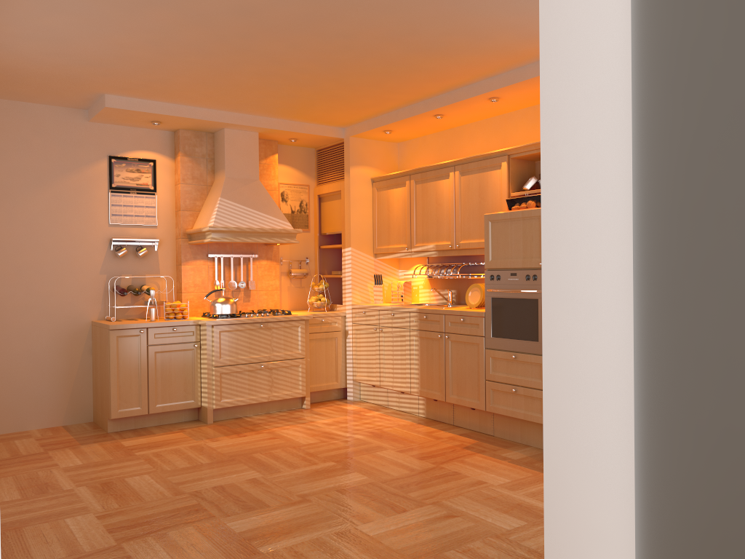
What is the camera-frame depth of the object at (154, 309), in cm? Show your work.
Opposite edges: (152, 288), (152, 321)
Physical size across the view ≈ 28.0 cm
Size in the image = 321 − 288 = 33 px
Focal length ≈ 650 px
Depth = focal length × physical size / size in the image = 650 × 28.0 / 33 = 551.5 cm
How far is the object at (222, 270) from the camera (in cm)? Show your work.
Opposite edges: (222, 255), (222, 288)
Physical size across the view ≈ 31.1 cm
Size in the image = 288 − 255 = 33 px
Depth = focal length × physical size / size in the image = 650 × 31.1 / 33 = 612.6 cm
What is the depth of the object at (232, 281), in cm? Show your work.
Opposite edges: (231, 255), (235, 289)
Physical size across the view ≈ 32.8 cm
Size in the image = √((235 − 231)² + (289 − 255)²) = 34 px
Depth = focal length × physical size / size in the image = 650 × 32.8 / 34 = 627.1 cm
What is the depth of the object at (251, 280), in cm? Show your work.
Opposite edges: (252, 254), (252, 290)
Physical size across the view ≈ 34.5 cm
Size in the image = 290 − 254 = 36 px
Depth = focal length × physical size / size in the image = 650 × 34.5 / 36 = 622.9 cm
